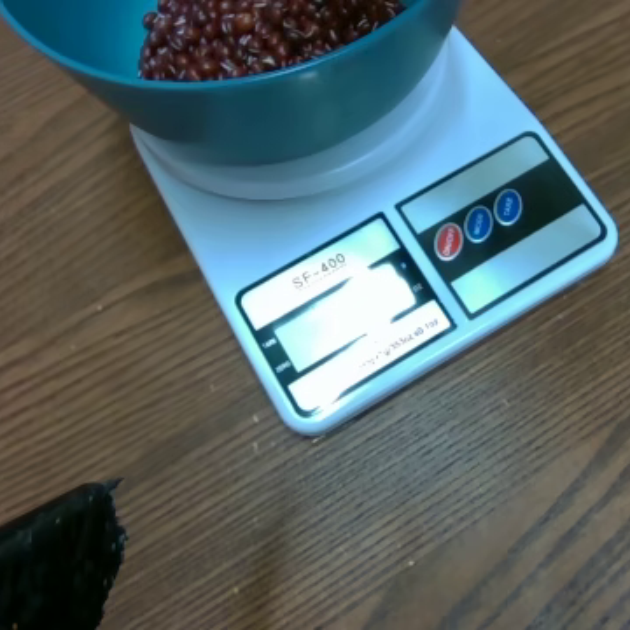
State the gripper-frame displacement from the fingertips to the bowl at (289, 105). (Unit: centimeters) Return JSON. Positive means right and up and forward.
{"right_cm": -3.1, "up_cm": 5.4, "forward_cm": 10.8}

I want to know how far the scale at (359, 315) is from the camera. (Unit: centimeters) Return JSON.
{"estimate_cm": 21.9}

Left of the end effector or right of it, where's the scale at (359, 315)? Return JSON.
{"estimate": "left"}

